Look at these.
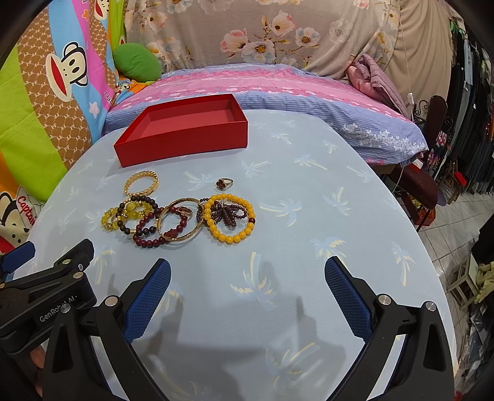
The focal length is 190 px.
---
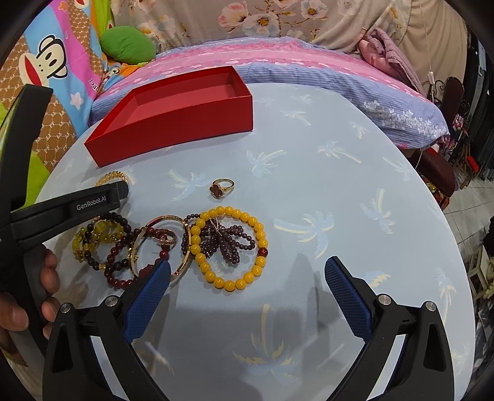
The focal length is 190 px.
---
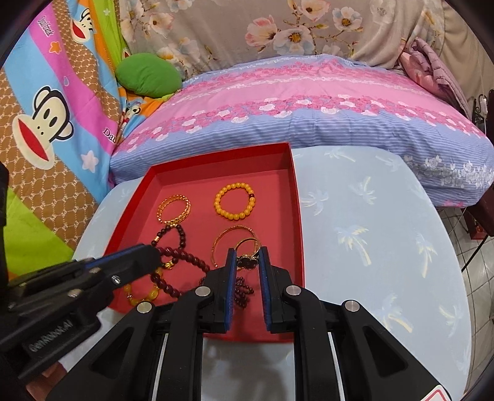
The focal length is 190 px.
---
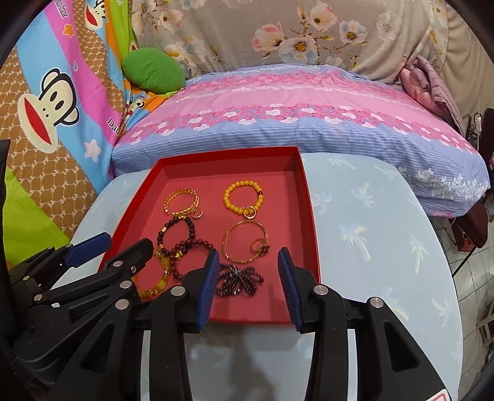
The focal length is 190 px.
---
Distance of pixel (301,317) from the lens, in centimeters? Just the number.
6.6
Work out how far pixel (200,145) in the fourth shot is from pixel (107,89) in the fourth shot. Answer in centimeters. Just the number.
44.2
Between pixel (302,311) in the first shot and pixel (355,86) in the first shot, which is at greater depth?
pixel (355,86) in the first shot
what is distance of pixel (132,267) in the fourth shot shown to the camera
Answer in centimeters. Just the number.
10.6
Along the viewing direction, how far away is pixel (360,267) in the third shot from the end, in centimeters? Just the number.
12.6
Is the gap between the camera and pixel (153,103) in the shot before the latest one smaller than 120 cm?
yes
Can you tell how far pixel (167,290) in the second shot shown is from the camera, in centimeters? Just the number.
12.5
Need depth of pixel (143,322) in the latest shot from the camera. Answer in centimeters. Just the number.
6.0
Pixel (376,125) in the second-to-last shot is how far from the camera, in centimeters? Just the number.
29.1
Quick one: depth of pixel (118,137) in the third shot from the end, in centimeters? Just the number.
19.5
